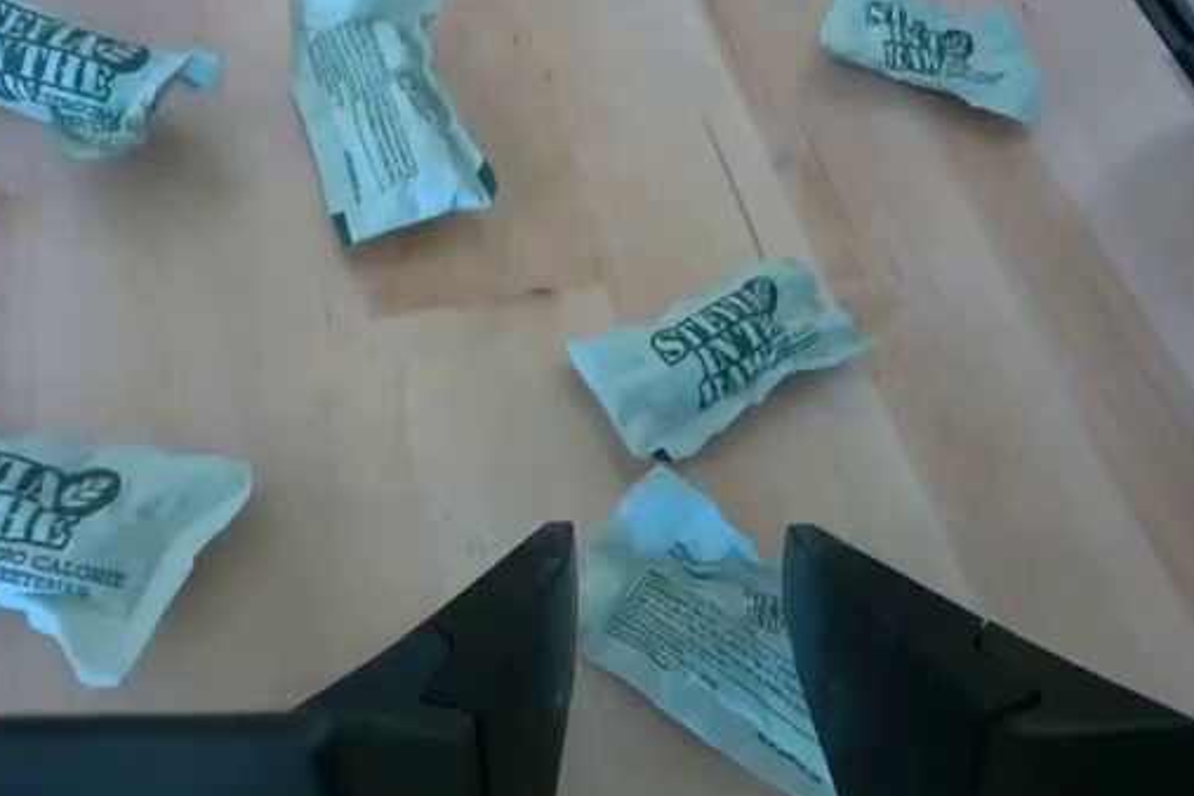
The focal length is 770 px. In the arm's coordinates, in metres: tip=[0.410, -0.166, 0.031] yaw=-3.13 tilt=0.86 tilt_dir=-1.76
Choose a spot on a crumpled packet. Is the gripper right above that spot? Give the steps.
Crumpled packet: pixel (684, 611)
Where the gripper would land: (664, 577)
Error right in the picture ≈ 0.003 m
Error up in the picture ≈ -0.005 m
Picture right, in the arm's axes = (cos(yaw), sin(yaw)) = (cos(-3.13), sin(-3.13)) = (-1.000, -0.012)
Picture up, in the arm's axes = (-sin(yaw), cos(yaw)) = (0.012, -1.000)
Move = error right × picture right + error up × picture up = 0.003 × (-1.000, -0.012) + (-0.005) × (0.012, -1.000) = (-0.003, 0.005) m
Target = tip + move = (0.410, -0.166) + (-0.003, 0.005) = (0.407, -0.161) m
Distance to move = √((-0.003)² + 0.005²) = 0.006 m
Lined up (within 0.02 m)? 0.006 < 0.02, so yes
